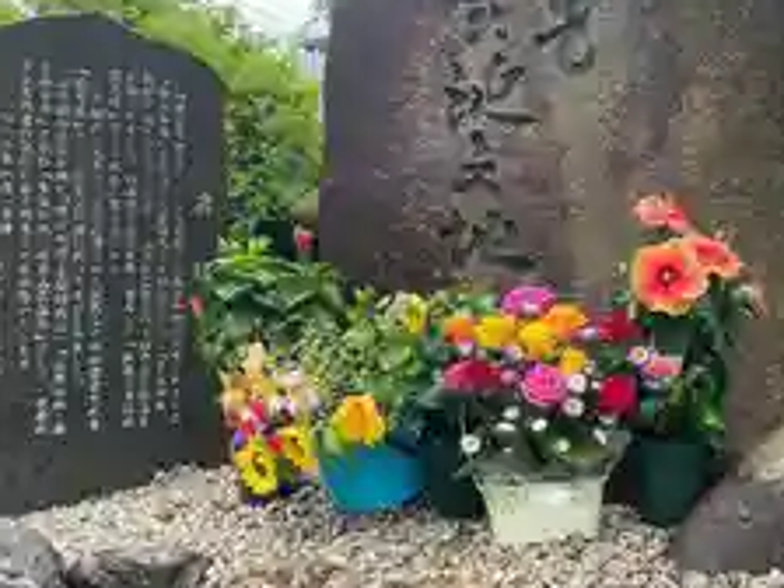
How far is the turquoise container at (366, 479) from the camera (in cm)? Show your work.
Edges: (320, 477), (423, 477)
Physical span ≈ 22.2 cm
Span in the image = 423 - 320 = 103 px
Focal length ≈ 1600 px
Distance = focal length · physical span / span in the image = 1600 · 22.2 / 103 = 344.9 cm
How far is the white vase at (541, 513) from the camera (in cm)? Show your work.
Edges: (478, 491), (604, 495)
Physical span ≈ 25.3 cm
Span in the image = √((604 - 478)² + (495 - 491)²) = 126 px
Distance = focal length · physical span / span in the image = 1600 · 25.3 / 126 = 321.3 cm
